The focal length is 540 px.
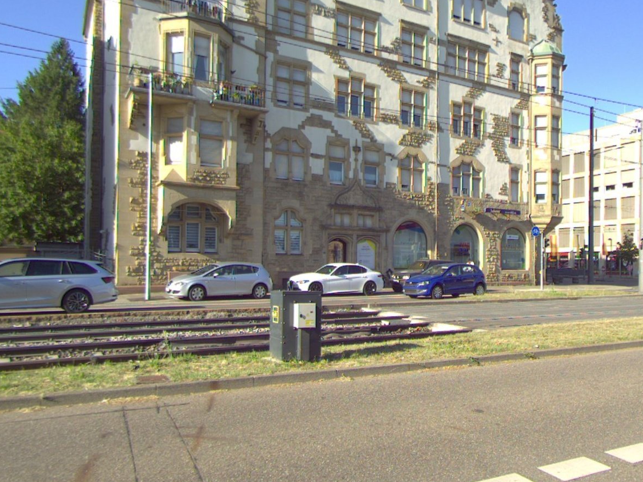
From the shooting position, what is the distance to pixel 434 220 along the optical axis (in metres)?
32.3

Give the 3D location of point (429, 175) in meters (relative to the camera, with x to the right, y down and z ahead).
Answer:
(6.52, -3.80, 32.20)

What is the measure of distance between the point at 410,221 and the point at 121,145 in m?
16.4

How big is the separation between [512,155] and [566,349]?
29854mm

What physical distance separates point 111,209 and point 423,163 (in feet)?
56.5

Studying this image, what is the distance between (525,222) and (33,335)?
3177 centimetres

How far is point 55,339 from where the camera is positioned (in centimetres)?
957

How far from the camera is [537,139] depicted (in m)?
36.0

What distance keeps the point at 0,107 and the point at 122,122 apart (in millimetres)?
32776

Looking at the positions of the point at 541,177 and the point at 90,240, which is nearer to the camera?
the point at 90,240

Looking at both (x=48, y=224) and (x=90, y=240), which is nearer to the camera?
(x=90, y=240)

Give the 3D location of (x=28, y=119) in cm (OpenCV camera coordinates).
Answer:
(-2455, -979, 4835)

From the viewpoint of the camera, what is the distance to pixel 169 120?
25115 mm

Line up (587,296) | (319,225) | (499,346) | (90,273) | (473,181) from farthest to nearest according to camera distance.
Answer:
1. (473,181)
2. (319,225)
3. (587,296)
4. (90,273)
5. (499,346)

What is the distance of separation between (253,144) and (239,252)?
16.8ft

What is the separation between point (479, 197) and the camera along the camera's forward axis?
34.0 metres

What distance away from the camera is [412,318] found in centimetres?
1309

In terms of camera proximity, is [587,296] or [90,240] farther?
[90,240]

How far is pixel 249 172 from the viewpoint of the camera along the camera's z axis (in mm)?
26928

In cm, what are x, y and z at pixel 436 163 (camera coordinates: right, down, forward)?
(704, -454, 3253)

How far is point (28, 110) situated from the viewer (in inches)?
2005

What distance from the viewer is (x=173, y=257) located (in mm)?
25237

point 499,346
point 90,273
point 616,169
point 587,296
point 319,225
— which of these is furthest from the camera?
point 616,169
